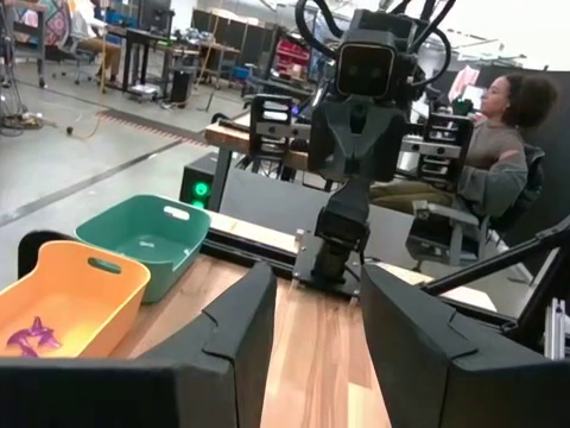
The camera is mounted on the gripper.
Question: Which is nearer to us in this shot, the surface at (348, 303) or the surface at (249, 181)?
Answer: The surface at (348, 303)

Question: Give me the depth of the surface at (164, 146). A rough figure will do.
Answer: Around 13 feet

Question: depth from camera for the surface at (51, 42)
A rough figure will do.
Answer: Around 17 feet

